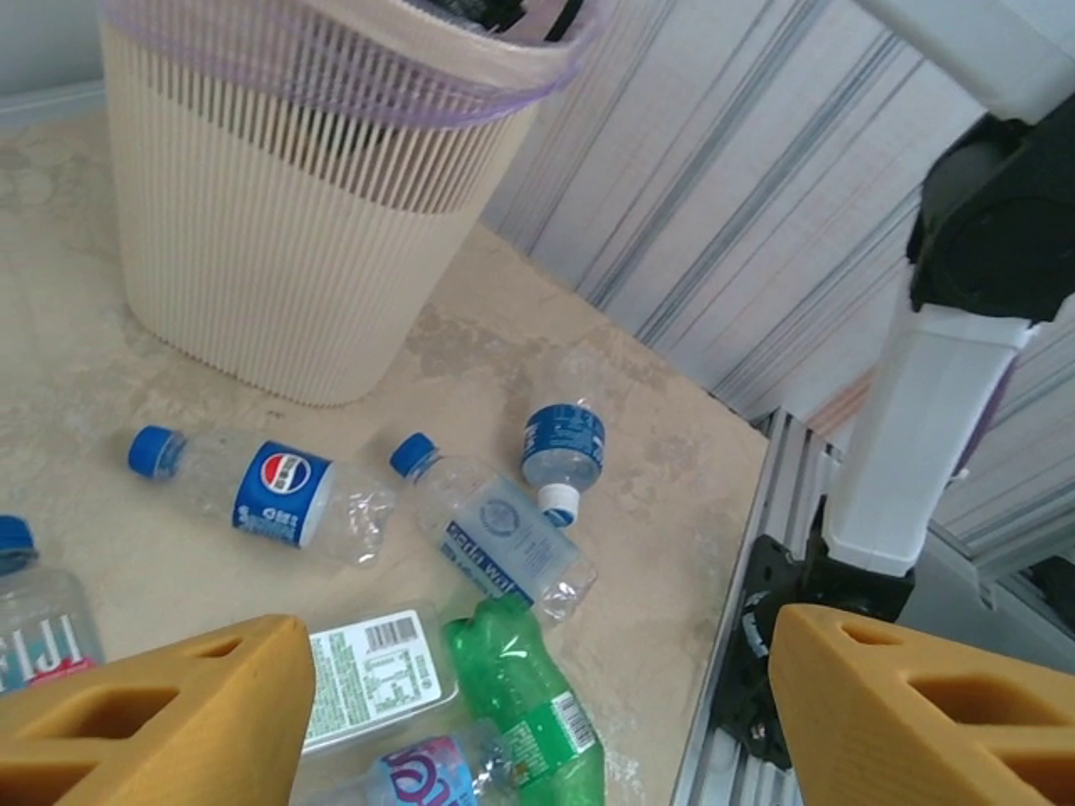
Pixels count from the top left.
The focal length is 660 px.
<question>If I poke the right side of the barcode bottle at column 487, row 524, as seen in the image, does it move closer to the blue-capped bottle at column 299, row 499?</question>
<answer>Yes</answer>
<question>To push the blue-capped bottle at column 299, row 499 away from the barcode bottle at column 487, row 524, should I put my hand on the left or right side of the blue-capped bottle at column 299, row 499, as seen from the camera?</question>
<answer>Right</answer>
